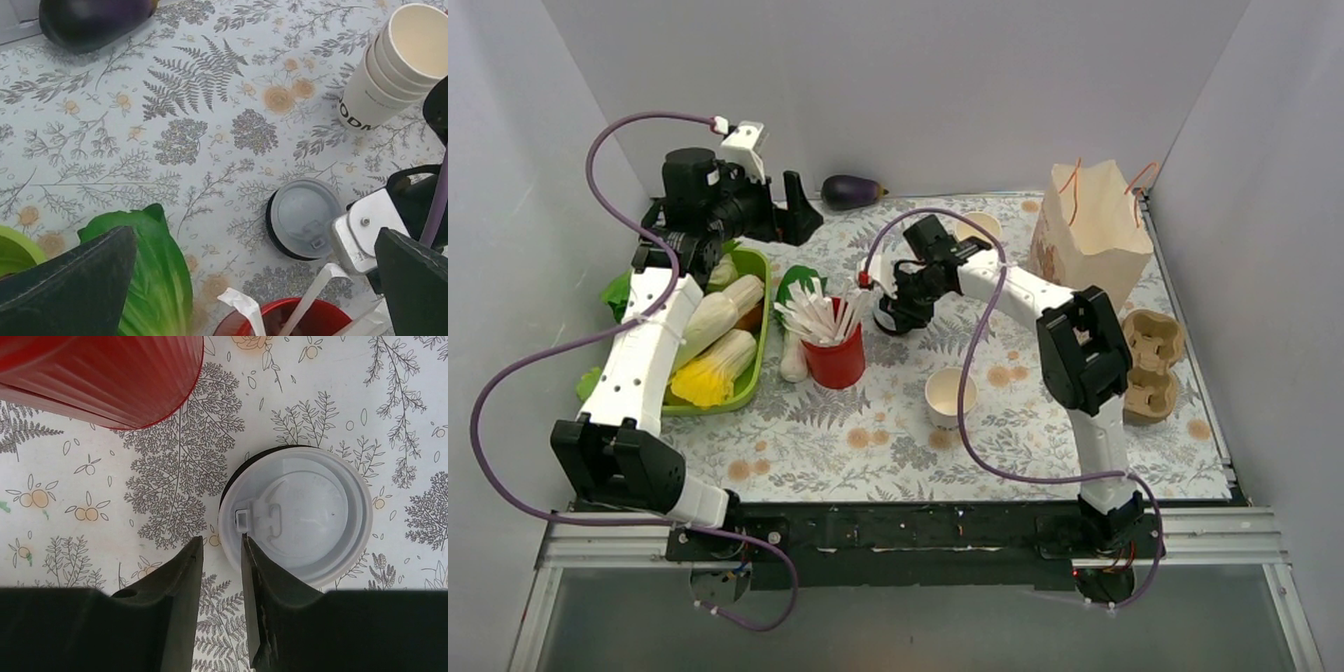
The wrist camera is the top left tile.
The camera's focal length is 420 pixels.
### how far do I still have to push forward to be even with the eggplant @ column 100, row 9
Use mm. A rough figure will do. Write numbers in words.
three hundred fifty-six millimetres

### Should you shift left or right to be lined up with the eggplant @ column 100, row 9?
left

